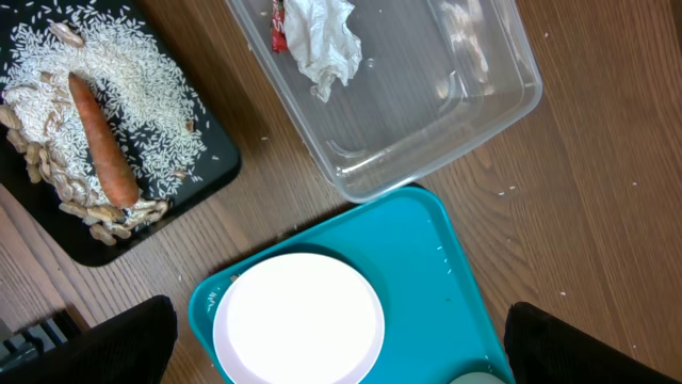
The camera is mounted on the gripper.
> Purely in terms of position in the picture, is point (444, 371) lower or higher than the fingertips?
Point (444, 371) is lower in the picture.
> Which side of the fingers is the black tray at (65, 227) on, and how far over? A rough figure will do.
Maybe 26 centimetres left.
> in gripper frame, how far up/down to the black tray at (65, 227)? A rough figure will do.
Move the gripper 10 centimetres down.
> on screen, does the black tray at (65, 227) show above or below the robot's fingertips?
The black tray at (65, 227) appears above the robot's fingertips in the photo.
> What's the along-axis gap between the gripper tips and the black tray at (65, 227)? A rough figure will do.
Roughly 20 centimetres ahead of the tips.
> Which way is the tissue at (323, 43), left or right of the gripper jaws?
Confirmed: left.
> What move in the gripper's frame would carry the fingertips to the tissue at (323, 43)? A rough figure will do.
You'd move 2 centimetres left, 6 centimetres up and 25 centimetres forward.
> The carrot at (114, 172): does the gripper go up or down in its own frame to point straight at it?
It's down in the gripper's frame.
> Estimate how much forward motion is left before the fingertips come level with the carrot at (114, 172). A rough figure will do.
The carrot at (114, 172) is 22 centimetres ahead.
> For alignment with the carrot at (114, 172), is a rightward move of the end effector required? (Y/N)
N
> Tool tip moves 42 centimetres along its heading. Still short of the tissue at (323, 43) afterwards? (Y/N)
N
